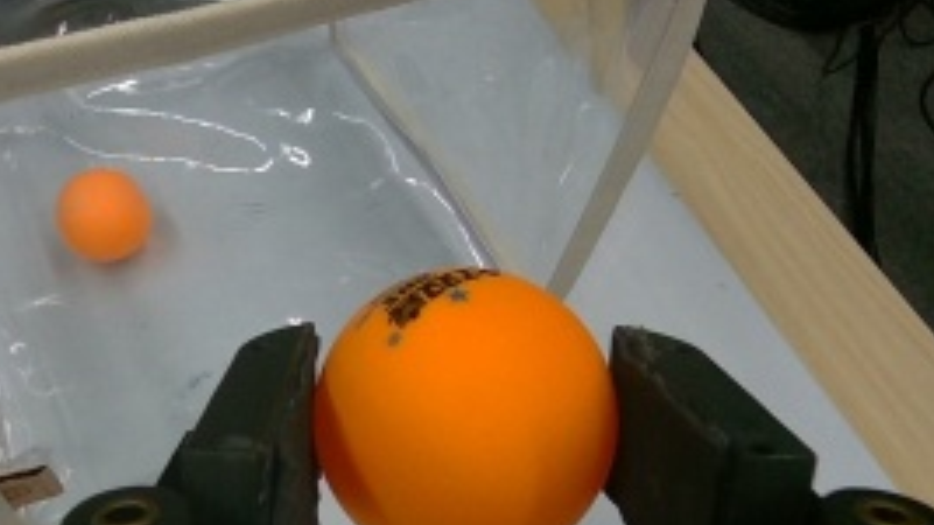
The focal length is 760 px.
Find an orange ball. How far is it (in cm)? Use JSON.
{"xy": [106, 218], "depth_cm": 32.2}
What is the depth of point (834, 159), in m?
1.274
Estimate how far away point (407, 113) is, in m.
0.402
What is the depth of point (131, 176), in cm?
37.2
